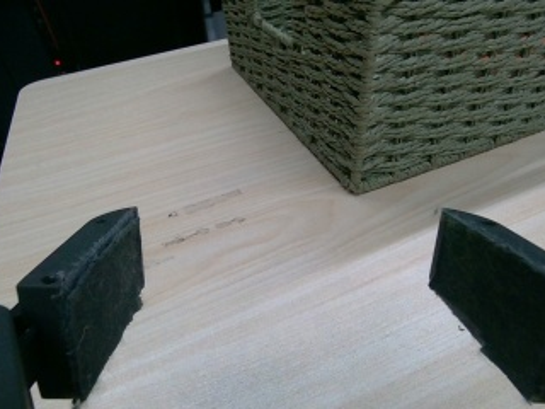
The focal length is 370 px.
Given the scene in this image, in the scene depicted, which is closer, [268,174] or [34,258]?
[34,258]

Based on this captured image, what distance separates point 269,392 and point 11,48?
1.327 m

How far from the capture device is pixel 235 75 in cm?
40.1

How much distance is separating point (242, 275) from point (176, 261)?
42mm

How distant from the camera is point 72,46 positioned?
122.5 centimetres

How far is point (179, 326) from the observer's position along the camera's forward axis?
18.3 cm

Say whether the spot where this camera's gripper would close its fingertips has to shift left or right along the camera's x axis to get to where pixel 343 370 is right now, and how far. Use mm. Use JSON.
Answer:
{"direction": "right", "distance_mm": 26}

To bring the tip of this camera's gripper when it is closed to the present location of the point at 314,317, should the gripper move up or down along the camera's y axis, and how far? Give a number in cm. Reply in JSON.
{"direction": "down", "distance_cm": 4.8}

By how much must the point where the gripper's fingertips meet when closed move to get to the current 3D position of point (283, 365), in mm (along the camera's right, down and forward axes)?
(0, 65, 52)

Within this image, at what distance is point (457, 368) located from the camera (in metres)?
0.161

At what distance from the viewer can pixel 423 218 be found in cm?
22.7

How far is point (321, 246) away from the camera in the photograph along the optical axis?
0.216 m

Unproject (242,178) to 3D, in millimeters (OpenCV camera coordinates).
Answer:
(-22, -19, 268)

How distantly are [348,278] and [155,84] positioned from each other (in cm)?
31.5

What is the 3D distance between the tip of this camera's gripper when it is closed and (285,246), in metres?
0.106

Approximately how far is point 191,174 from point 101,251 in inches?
8.00

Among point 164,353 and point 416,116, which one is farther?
point 416,116

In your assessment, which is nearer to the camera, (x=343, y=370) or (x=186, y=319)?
(x=343, y=370)

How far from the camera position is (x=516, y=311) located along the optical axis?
0.073m

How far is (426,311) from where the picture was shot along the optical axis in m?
0.182

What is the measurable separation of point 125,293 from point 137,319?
114 millimetres

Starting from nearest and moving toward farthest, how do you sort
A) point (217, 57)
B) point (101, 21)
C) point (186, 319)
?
point (186, 319) < point (217, 57) < point (101, 21)

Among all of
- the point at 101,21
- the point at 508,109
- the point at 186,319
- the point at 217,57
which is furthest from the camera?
the point at 101,21

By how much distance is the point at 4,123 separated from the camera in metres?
1.146

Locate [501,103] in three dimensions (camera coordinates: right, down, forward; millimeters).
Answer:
(150, -67, 248)

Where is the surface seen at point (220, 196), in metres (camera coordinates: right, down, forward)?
(-0.036, -0.005, 0.255)

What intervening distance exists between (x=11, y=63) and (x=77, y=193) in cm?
113.3
